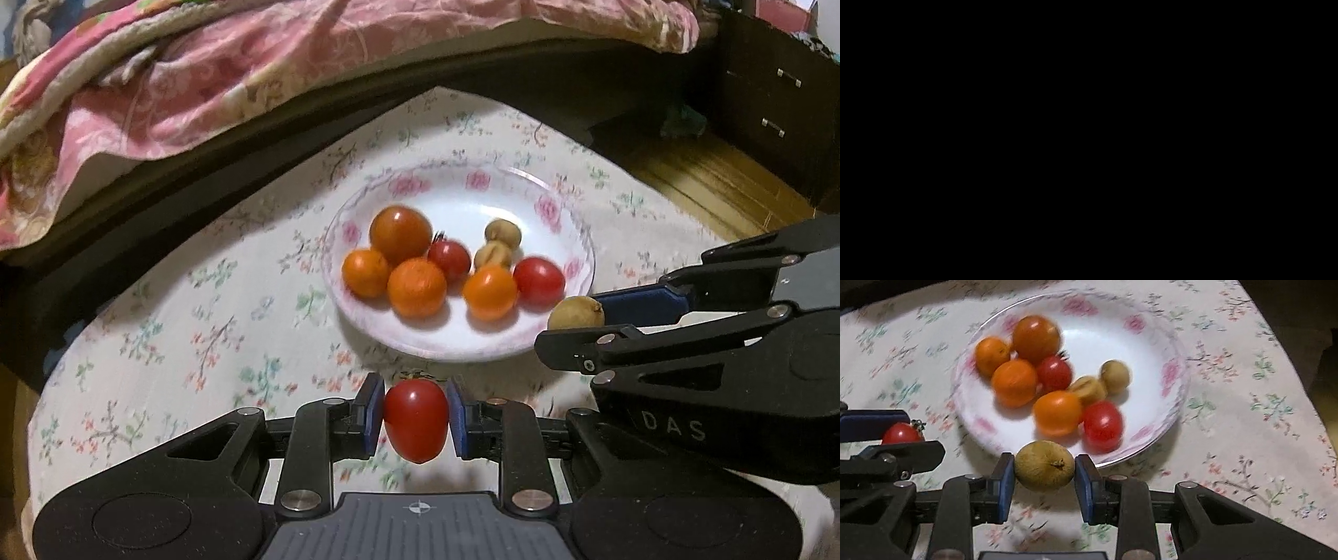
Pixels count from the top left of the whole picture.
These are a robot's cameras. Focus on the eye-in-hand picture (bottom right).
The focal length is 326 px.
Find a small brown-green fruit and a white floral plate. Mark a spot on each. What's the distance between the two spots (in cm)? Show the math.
Small brown-green fruit: pixel (1045, 465), depth ≈ 13.4 cm
White floral plate: pixel (1144, 332), depth ≈ 27.2 cm
Gap across the image ≈ 11.9 cm
Depth gap = 27.2 - 13.4 = 13.8 cm
Total distance = √(gap across the image² + depth gap²) = √(11.9² + 13.8²) = 18.2 cm
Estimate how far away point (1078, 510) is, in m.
0.208
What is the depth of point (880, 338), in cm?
35.1
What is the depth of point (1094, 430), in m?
0.209
